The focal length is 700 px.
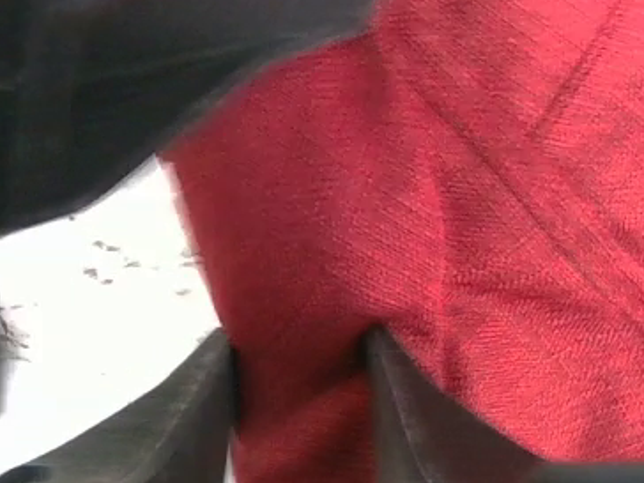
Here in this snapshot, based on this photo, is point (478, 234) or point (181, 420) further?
point (478, 234)

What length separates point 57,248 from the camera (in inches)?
5.62

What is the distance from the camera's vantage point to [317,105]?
0.127 metres

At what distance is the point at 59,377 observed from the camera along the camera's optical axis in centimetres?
15.4

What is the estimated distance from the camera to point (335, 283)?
134 mm

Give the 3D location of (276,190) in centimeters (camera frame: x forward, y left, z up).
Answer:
(12.8, 0.8, 0.9)

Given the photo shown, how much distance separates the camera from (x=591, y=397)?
164 millimetres

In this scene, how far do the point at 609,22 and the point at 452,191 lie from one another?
0.146 feet

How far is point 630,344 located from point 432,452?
3.87 inches

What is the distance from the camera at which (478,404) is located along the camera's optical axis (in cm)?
16.2

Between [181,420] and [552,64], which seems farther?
[552,64]

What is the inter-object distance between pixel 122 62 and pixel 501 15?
8.1 centimetres

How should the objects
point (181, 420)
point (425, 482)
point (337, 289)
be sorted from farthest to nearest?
point (337, 289) → point (181, 420) → point (425, 482)

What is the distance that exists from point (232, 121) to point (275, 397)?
2.22 inches

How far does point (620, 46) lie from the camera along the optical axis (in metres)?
0.136

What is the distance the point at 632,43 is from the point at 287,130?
7.0cm

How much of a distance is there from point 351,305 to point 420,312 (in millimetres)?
17

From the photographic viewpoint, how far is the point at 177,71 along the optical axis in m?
0.084

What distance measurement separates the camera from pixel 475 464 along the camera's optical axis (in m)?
0.077

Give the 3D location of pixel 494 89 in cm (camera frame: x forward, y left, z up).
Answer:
(13.7, -3.4, 3.0)

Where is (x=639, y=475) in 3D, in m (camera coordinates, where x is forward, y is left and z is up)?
(0.033, -0.015, -0.011)

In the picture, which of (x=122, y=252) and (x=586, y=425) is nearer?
(x=122, y=252)

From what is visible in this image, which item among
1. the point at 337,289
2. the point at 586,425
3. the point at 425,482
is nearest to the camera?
the point at 425,482
